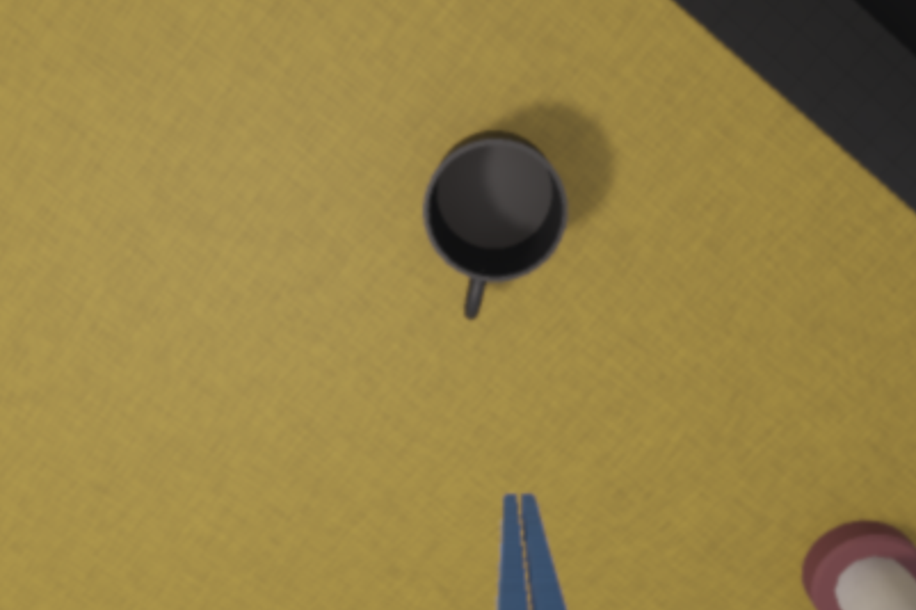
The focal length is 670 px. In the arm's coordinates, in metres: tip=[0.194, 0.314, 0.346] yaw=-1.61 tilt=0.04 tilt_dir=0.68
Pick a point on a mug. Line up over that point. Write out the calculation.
Mug: pixel (494, 211)
Going straight down, the gripper lands at: (499, 220)
Gap right in the picture ≈ -0.003 m
Gap up in the picture ≈ 0.007 m
Picture right, in the arm's axes = (cos(yaw), sin(yaw)) = (cos(-1.61), sin(-1.61)) = (-0.039, -0.999)
Picture up, in the arm's axes = (-sin(yaw), cos(yaw)) = (0.999, -0.039)
Move = gap right × picture right + gap up × picture up = -0.003 × (-0.039, -0.999) + 0.007 × (0.999, -0.039) = (0.007, 0.003) m
New position = tip + move = (0.194, 0.314) + (0.007, 0.003) = (0.201, 0.317) m
Length of the move = √(0.007² + 0.003²) = 0.008 m
Lined up already (within 0.02 m)? 0.008 < 0.02, so yes
